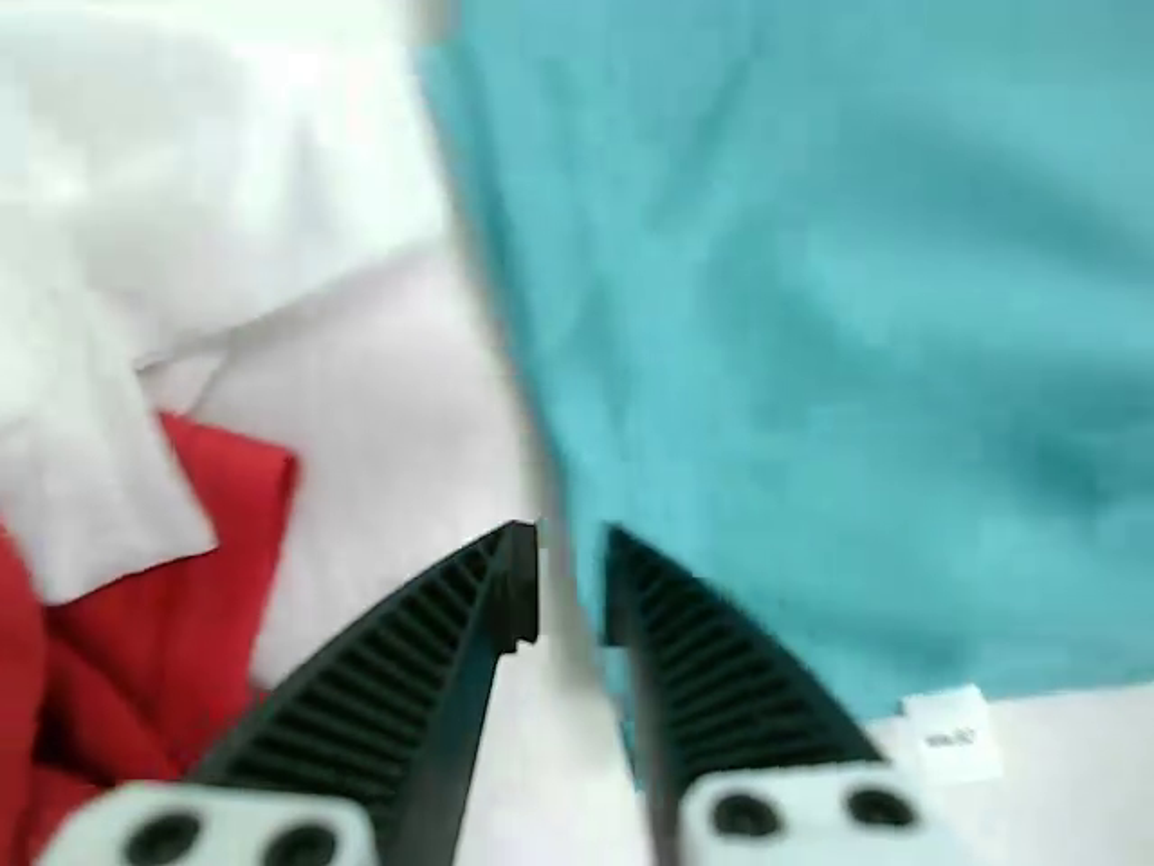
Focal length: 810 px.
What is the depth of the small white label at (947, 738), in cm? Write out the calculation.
True size ≈ 1.5 cm
Opposite edges: (917, 746), (990, 727)
Apparent size = √((990 − 917)² + (746 − 727)²) = 75 px
Depth = focal length × true size / apparent size = 810 × 1.5 / 75 = 16.2 cm
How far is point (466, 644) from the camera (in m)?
0.101
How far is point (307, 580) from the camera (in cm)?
16.8
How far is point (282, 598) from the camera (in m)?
0.169
